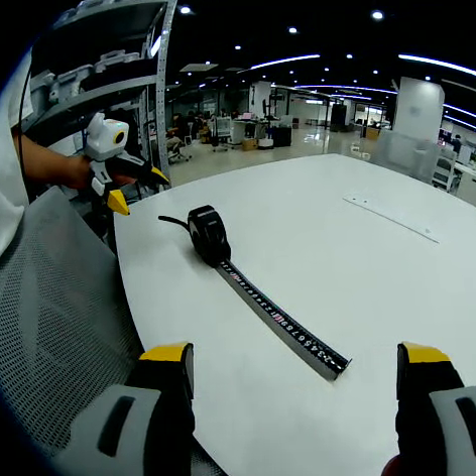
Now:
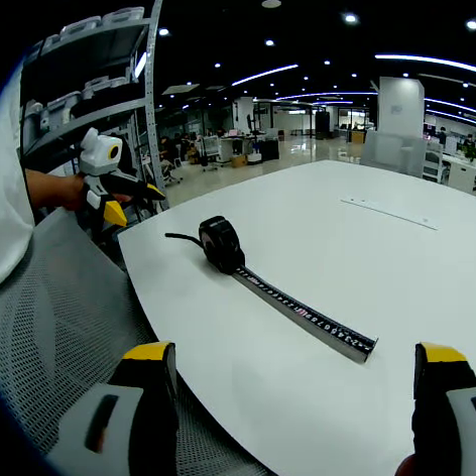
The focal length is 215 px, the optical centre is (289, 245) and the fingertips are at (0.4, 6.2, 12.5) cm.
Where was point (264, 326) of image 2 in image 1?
[239, 327]
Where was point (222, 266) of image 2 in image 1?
[206, 258]
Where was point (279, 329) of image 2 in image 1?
[254, 332]
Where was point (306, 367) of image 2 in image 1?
[274, 377]
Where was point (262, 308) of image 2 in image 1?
[240, 307]
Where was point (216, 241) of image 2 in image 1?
[201, 232]
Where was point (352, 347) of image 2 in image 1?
[323, 364]
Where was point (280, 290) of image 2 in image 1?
[260, 291]
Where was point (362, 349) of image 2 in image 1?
[334, 367]
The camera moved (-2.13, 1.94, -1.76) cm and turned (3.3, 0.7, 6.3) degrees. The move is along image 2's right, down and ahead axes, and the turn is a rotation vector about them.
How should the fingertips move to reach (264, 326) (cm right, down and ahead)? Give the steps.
Same point in image 1: (239, 327)
Lens distortion: too large to triangulate
Estimated depth ~ 26.2 cm
Right of the camera ~ -3.2 cm
Down from the camera ~ 10.4 cm
Offset = (right, down, depth) - fingertips = (-3.2, 10.4, 26.2) - (0.4, 6.2, 12.5) = (-3.6, 4.2, 13.7) cm
Between the fingers? no
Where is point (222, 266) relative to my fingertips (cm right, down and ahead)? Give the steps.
Same point in image 1: (206, 258)
Lens distortion: too large to triangulate
Estimated depth ~ 34.5 cm
Right of the camera ~ -11.2 cm
Down from the camera ~ 3.5 cm
Offset = (right, down, depth) - fingertips = (-11.2, 3.5, 34.5) - (0.4, 6.2, 12.5) = (-11.6, -2.7, 22.0) cm
Between the fingers? no
